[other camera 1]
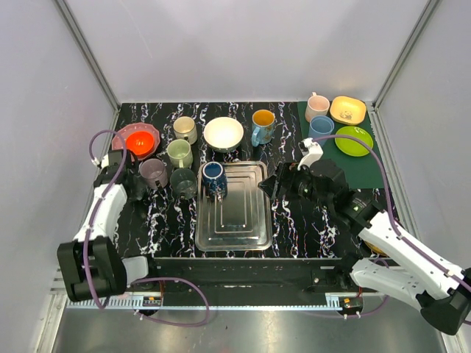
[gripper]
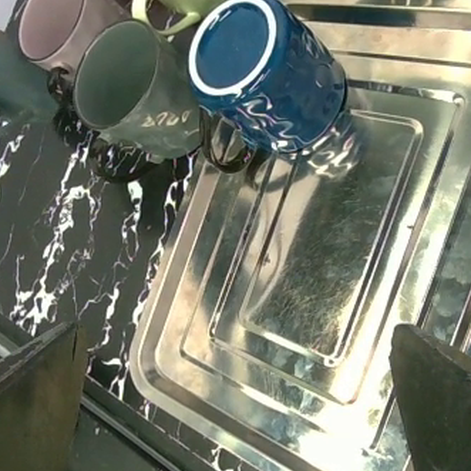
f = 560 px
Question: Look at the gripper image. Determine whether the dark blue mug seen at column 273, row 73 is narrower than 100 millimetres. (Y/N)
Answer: Y.

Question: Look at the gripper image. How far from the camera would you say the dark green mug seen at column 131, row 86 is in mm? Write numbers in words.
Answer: Four hundred sixty-two millimetres.

